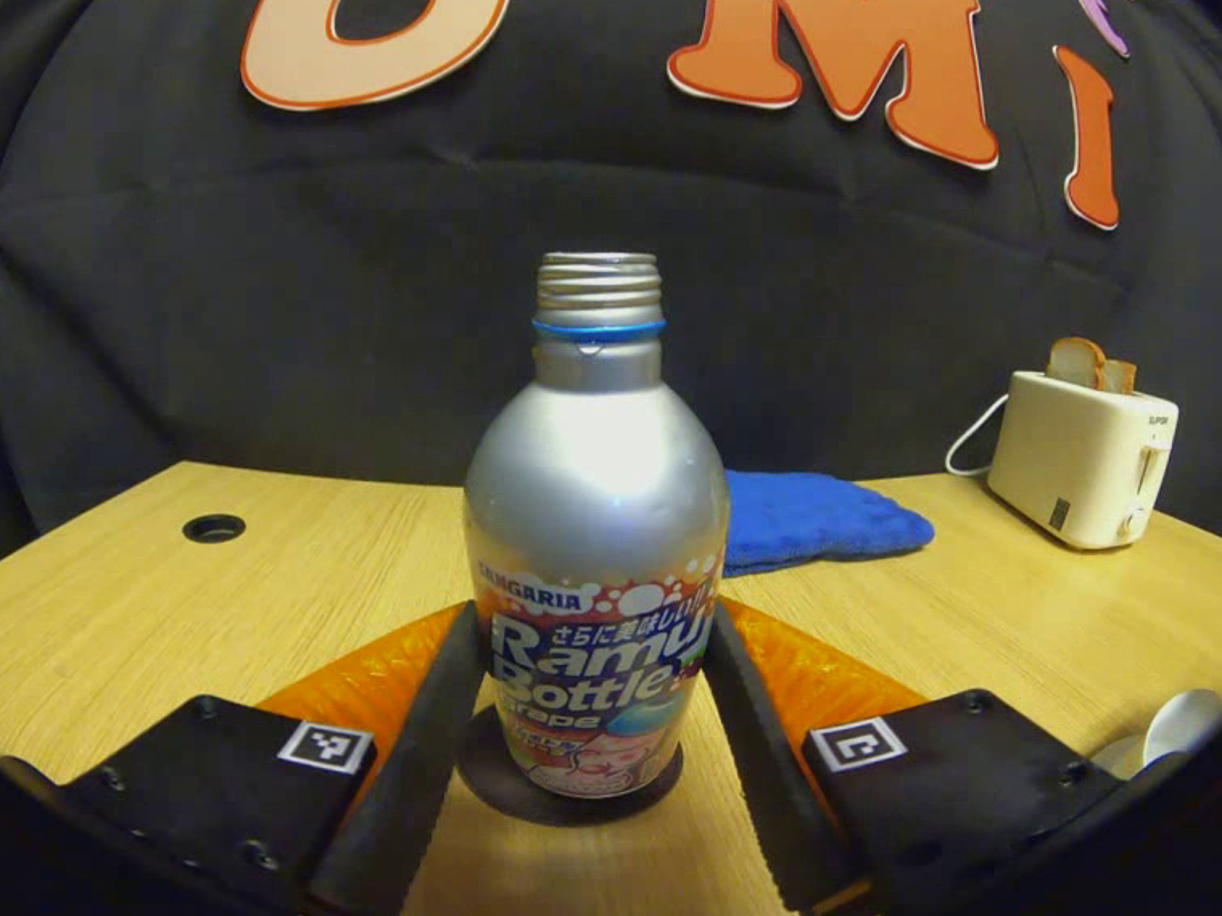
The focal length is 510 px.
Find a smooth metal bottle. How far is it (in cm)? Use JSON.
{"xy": [596, 552], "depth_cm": 8.8}
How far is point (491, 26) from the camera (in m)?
0.28
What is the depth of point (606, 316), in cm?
9.5
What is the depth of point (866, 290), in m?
0.40
